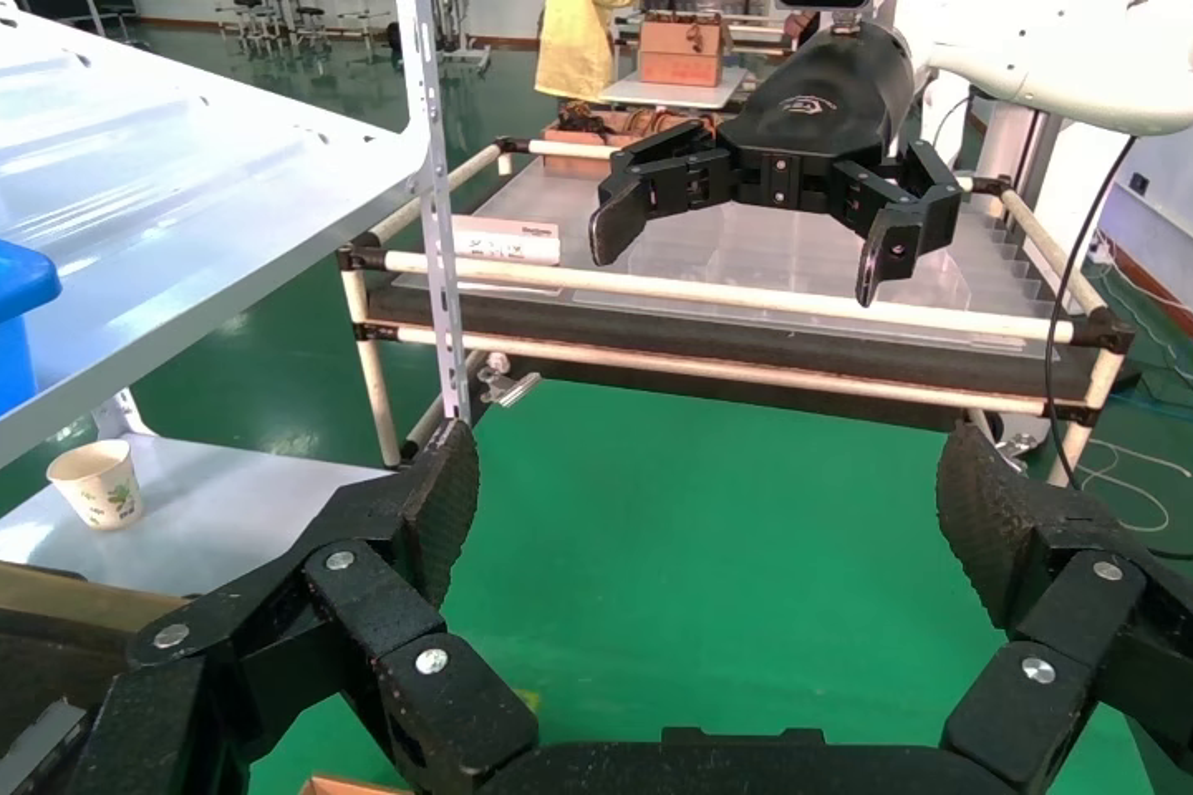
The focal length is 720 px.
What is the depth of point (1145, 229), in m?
3.005
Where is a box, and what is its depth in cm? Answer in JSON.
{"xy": [14, 282], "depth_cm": 27.2}
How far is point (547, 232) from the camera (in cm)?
102.5
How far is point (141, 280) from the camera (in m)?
0.405
